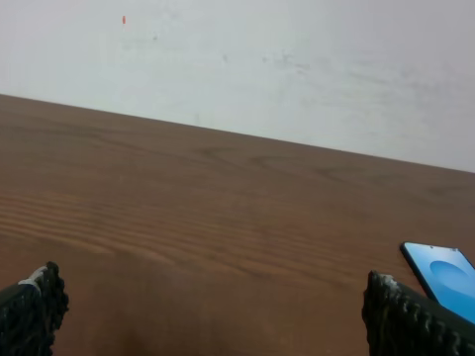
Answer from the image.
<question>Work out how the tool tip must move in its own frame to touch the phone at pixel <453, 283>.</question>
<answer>right 25 cm / down 18 cm / forward 19 cm</answer>
